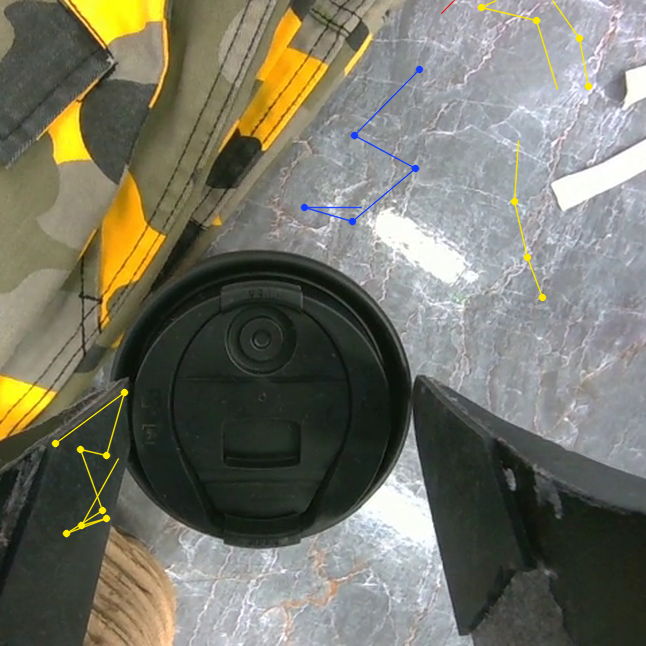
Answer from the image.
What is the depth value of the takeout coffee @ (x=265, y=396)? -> 14.3 centimetres.
